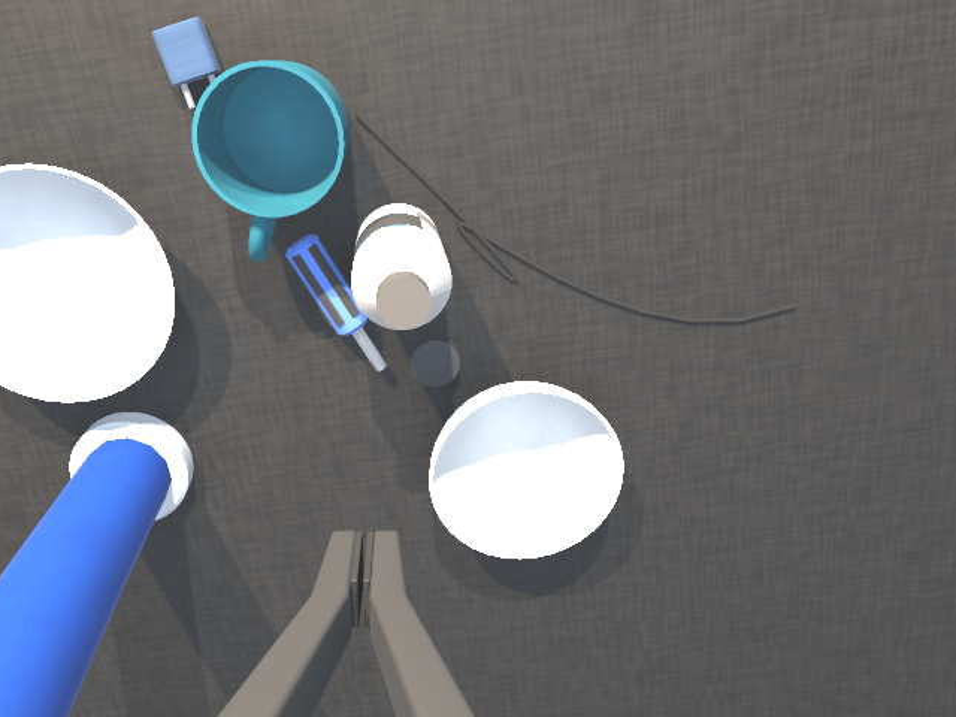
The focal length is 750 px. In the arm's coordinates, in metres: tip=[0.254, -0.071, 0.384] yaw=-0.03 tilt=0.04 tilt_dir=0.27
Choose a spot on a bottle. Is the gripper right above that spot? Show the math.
Bottle: at (399, 268)
Spot straight below the gripper: (376, 206)
Gap right in the picture ≈ 0.013 m
Gap up in the picture ≈ -0.013 m
Picture right, in the arm's axes = (cos(yaw), sin(yaw)) = (cos(-0.03), sin(-0.03)) = (1.000, -0.030)
Picture up, in the arm's axes = (-sin(yaw), cos(yaw)) = (0.030, 1.000)
Move = gap right · picture right + gap up · picture up = 0.013 · (1.000, -0.030) + (-0.013) · (0.030, 1.000) = (0.013, -0.013) m
Goal = tip + move = (0.254, -0.071) + (0.013, -0.013) = (0.267, -0.084) m
Distance to move = √(0.013² + (-0.013)²) = 0.018 m
Lined up (within 0.02 m)? 0.018 < 0.02, so yes
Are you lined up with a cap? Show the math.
Cap: at (435, 360)
Spot straight below the gripper: (376, 206)
Gap right in the picture ≈ 0.041 m
Gap up in the picture ≈ -0.111 m
Picture right, in the arm's axes = (cos(yaw), sin(yaw)) = (cos(-0.03), sin(-0.03)) = (1.000, -0.030)
Picture up, in the arm's axes = (-sin(yaw), cos(yaw)) = (0.030, 1.000)
Move = gap right · picture right + gap up · picture up = 0.041 · (1.000, -0.030) + (-0.111) · (0.030, 1.000) = (0.038, -0.112) m
Goal = tip + move = (0.254, -0.071) + (0.038, -0.112) = (0.292, -0.183) m
Distance to move = √(0.038² + (-0.112)²) = 0.118 m
Lined up (within 0.02 m)? 0.118 ≥ 0.02, so no
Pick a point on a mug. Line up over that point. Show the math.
Mug: at (269, 141)
Spot straight below the gripper: (376, 206)
Gap right in the picture ≈ -0.070 m
Gap up in the picture ≈ 0.046 m
Picture right, in the arm's axes = (cos(yaw), sin(yaw)) = (cos(-0.03), sin(-0.03)) = (1.000, -0.030)
Picture up, in the arm's axes = (-sin(yaw), cos(yaw)) = (0.030, 1.000)
Move = gap right · picture right + gap up · picture up = -0.070 · (1.000, -0.030) + 0.046 · (0.030, 1.000) = (-0.069, 0.048) m
Goal = tip + move = (0.254, -0.071) + (-0.069, 0.048) = (0.185, -0.023) m
Distance to move = √((-0.069)² + 0.048²) = 0.084 m
Already lined up (within 0.02 m)? 0.084 ≥ 0.02, so no
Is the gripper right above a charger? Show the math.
Charger: at (185, 54)
Spot straight below the gripper: (376, 206)
Gap right in the picture ≈ -0.117 m
Gap up in the picture ≈ 0.101 m
Picture right, in the arm's axes = (cos(yaw), sin(yaw)) = (cos(-0.03), sin(-0.03)) = (1.000, -0.030)
Picture up, in the arm's axes = (-sin(yaw), cos(yaw)) = (0.030, 1.000)
Move = gap right · picture right + gap up · picture up = -0.117 · (1.000, -0.030) + 0.101 · (0.030, 1.000) = (-0.114, 0.105) m
Goal = tip + move = (0.254, -0.071) + (-0.114, 0.105) = (0.140, 0.034) m
Distance to move = √((-0.114)² + 0.105²) = 0.155 m
Lined up (within 0.02 m)? 0.155 ≥ 0.02, so no
